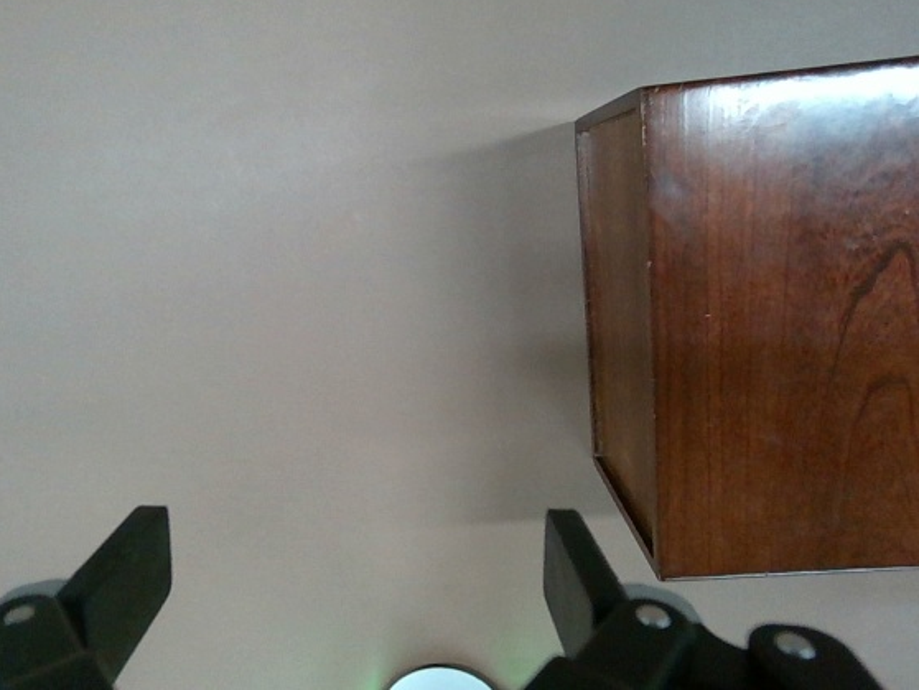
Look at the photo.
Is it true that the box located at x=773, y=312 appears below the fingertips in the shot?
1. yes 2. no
2.
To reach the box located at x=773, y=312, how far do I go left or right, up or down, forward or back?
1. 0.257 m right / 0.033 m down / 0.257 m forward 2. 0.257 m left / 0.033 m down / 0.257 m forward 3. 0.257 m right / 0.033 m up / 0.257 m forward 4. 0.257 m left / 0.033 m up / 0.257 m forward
3.
